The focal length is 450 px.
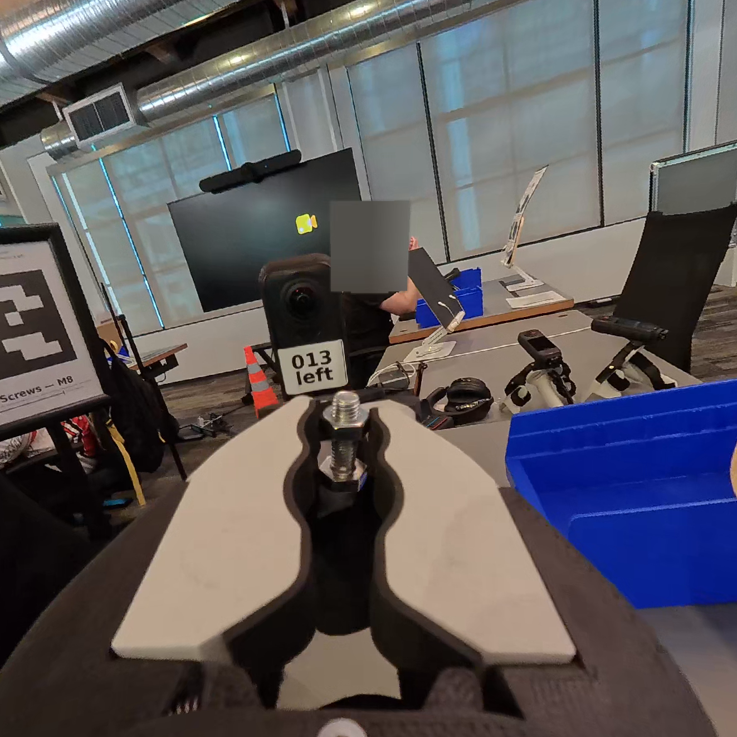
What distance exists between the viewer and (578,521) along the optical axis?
313 mm

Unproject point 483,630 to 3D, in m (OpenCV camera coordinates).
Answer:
(0.017, 0.040, 0.063)

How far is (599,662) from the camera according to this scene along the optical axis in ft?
0.19

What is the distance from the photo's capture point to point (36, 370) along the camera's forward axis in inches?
28.36

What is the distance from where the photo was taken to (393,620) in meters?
0.07

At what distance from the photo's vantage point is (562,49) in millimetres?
4636

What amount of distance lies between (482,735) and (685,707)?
2.9cm

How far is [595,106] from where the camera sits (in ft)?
15.49

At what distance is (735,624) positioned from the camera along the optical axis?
0.32 metres

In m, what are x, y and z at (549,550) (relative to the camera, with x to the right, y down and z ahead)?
(0.032, 0.033, 0.078)

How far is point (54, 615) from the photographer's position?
2.37 inches

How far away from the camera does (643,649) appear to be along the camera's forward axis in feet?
0.20

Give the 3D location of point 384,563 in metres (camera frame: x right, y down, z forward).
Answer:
(0.003, 0.034, 0.073)
